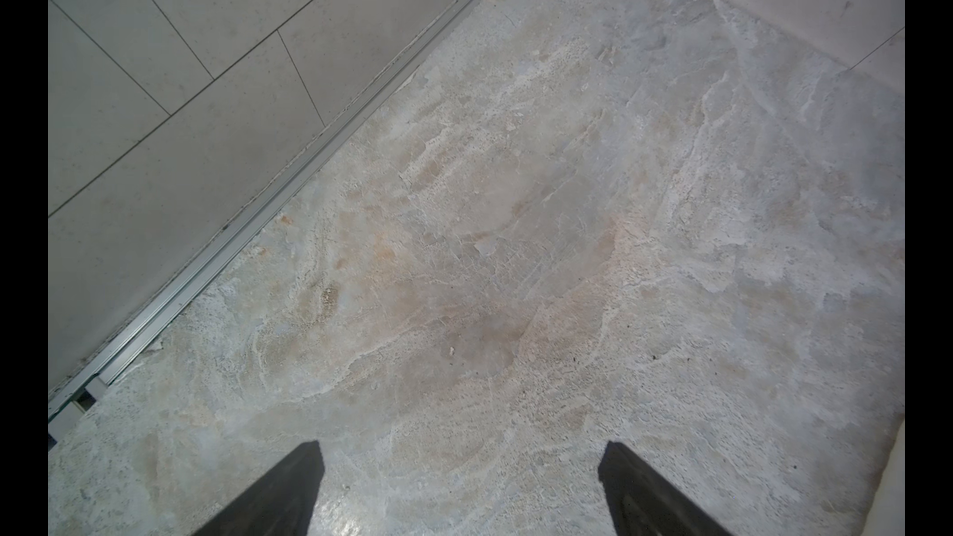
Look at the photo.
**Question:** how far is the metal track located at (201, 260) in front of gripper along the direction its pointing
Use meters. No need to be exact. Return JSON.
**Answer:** {"value_m": 0.16}

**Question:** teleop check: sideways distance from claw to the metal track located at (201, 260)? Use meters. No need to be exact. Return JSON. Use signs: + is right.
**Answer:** {"right_m": -0.21}

